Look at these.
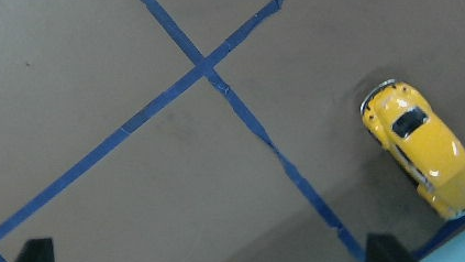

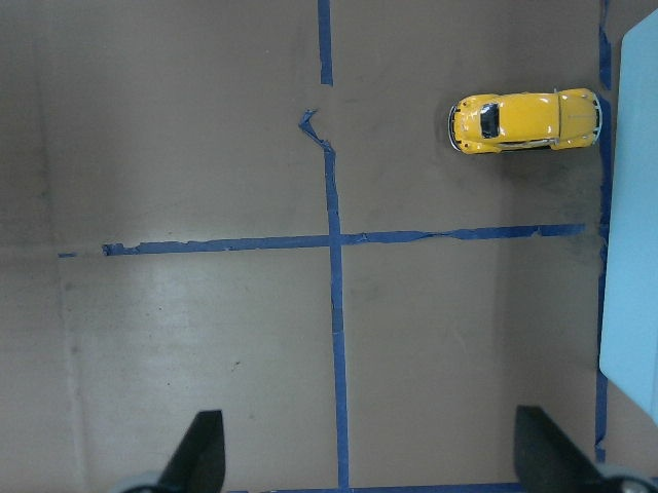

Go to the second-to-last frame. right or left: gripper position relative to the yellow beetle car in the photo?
left
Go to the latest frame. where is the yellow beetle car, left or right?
right
